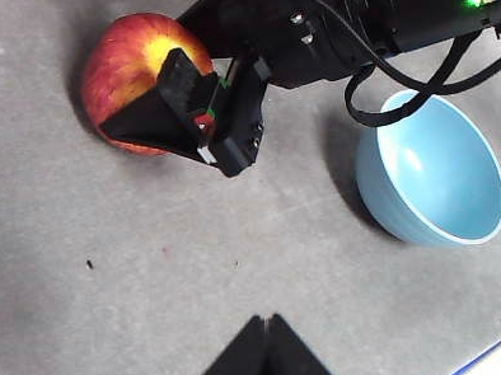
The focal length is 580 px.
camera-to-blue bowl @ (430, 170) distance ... 47.5 cm.
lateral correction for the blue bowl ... 13.3 cm to the right.
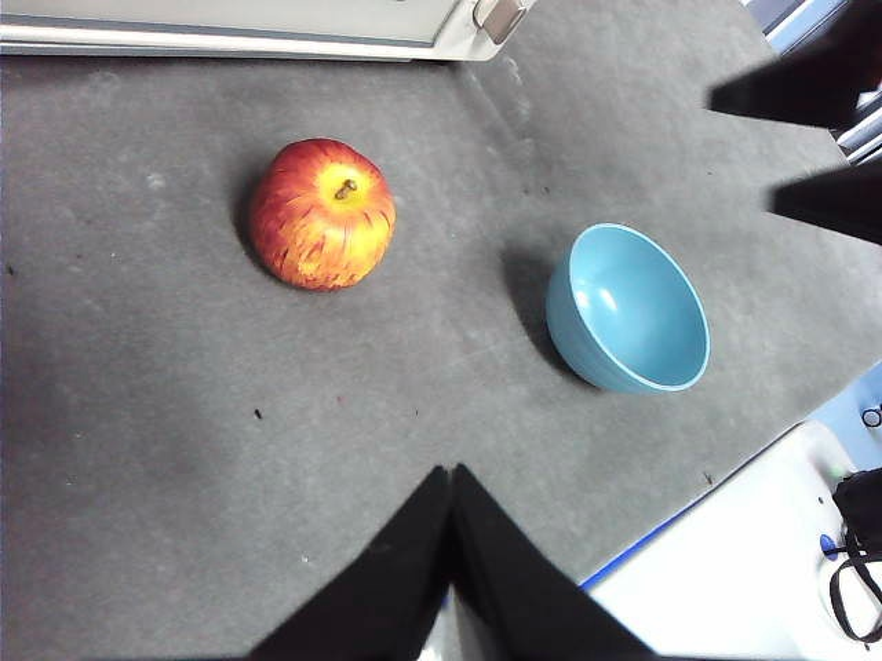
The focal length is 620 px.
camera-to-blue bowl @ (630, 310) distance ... 47.4 cm.
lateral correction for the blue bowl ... 13.4 cm to the right.
